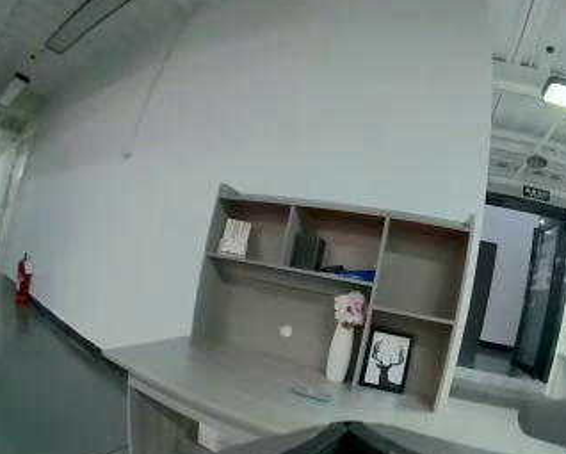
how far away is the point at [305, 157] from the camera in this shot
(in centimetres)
The camera is 110.7 centimetres from the point at [305, 157].
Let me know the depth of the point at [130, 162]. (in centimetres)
That's 169.2 centimetres.
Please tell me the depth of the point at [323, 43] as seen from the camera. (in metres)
1.262 metres.
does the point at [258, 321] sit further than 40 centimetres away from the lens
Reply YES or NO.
YES.
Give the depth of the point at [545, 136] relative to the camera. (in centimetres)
Somewhere near 179.8 centimetres.
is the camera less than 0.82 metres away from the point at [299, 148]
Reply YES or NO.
NO.
